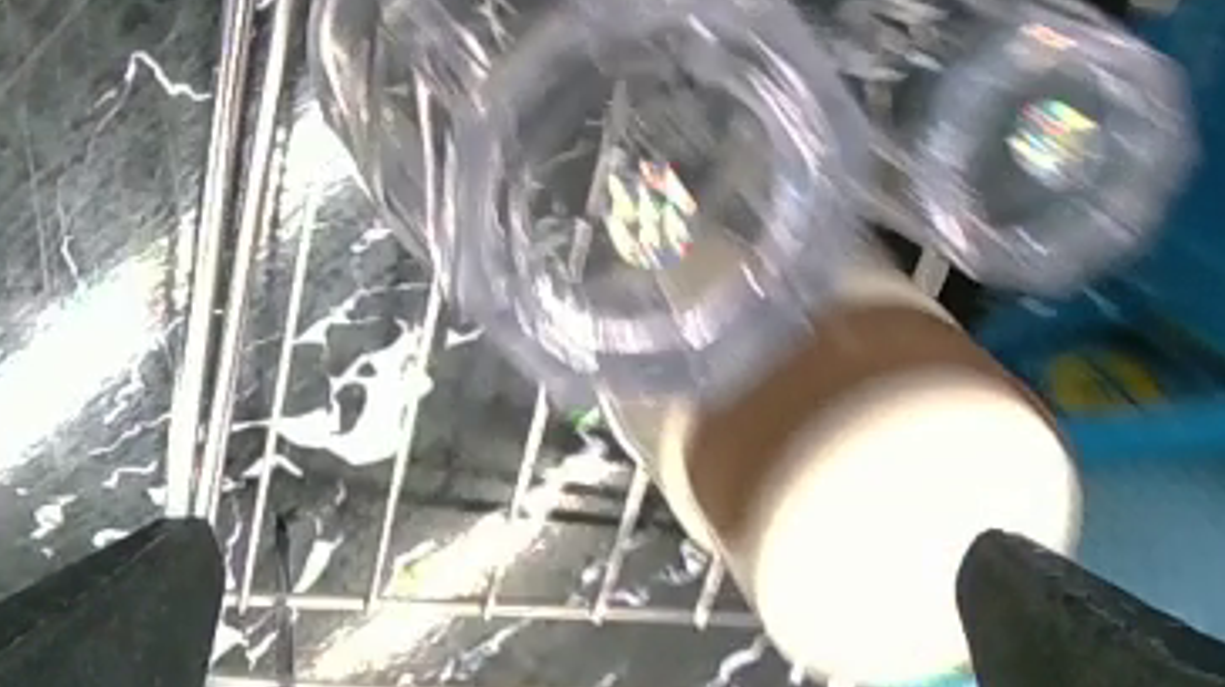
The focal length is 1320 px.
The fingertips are 0.169 metres off the work surface.
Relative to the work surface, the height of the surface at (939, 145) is 0.094 metres.
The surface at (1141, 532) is 0.098 metres above the work surface.
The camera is 0.288 metres above the work surface.
